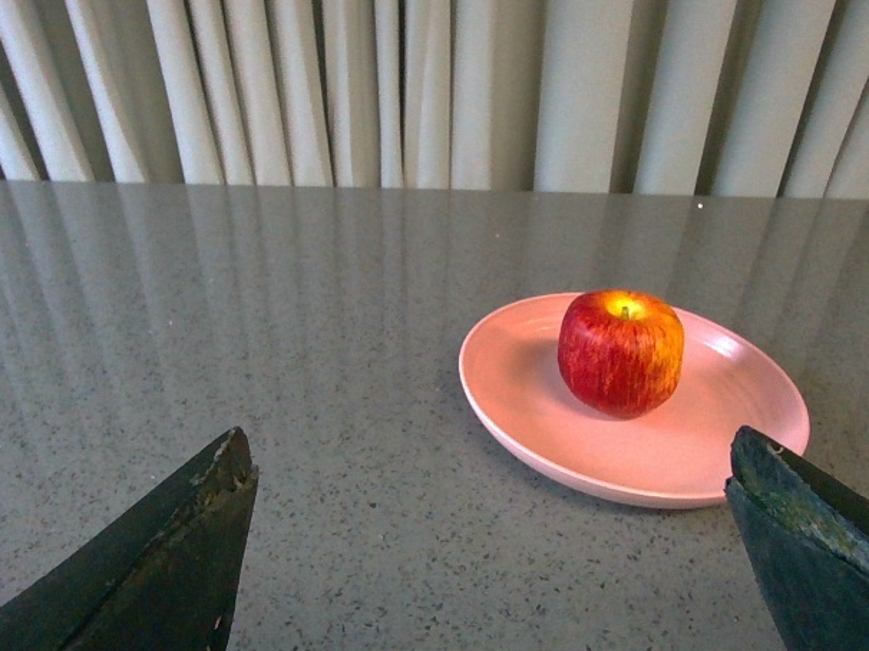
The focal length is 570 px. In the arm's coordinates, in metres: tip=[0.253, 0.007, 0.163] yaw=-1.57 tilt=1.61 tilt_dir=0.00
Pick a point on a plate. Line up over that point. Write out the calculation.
Plate: pixel (664, 458)
Spot straight below the gripper: below the image
Offset right in the image ~ 0.125 m
Offset up in the image ~ 0.159 m
Image right, in the arm's axes = (cos(yaw), sin(yaw)) = (cos(-1.57), sin(-1.57)) = (0.001, -1.000)
Image up, in the arm's axes = (-sin(yaw), cos(yaw)) = (1.000, 0.001)
Move = offset right * image right + offset up * image up = 0.125 * (0.001, -1.000) + 0.159 * (1.000, 0.001) = (0.159, -0.125) m
New position = tip + move = (0.253, 0.007) + (0.159, -0.125) = (0.412, -0.118) m
Distance to move = sqrt(0.159**2 + (-0.125)**2) = 0.202 m
Lined up to begin with (within 0.02 m)? 0.202 >= 0.02, so no
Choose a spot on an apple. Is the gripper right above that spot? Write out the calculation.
Apple: pixel (623, 336)
Spot straight below the gripper: below the image
Offset right in the image ~ 0.098 m
Offset up in the image ~ 0.184 m
Image right, in the arm's axes = (cos(yaw), sin(yaw)) = (cos(-1.57), sin(-1.57)) = (0.001, -1.000)
Image up, in the arm's axes = (-sin(yaw), cos(yaw)) = (1.000, 0.001)
Move = offset right * image right + offset up * image up = 0.098 * (0.001, -1.000) + 0.184 * (1.000, 0.001) = (0.184, -0.098) m
New position = tip + move = (0.253, 0.007) + (0.184, -0.098) = (0.437, -0.091) m
Distance to move = sqrt(0.184**2 + (-0.098)**2) = 0.208 m
Lined up (within 0.02 m)? 0.208 >= 0.02, so no
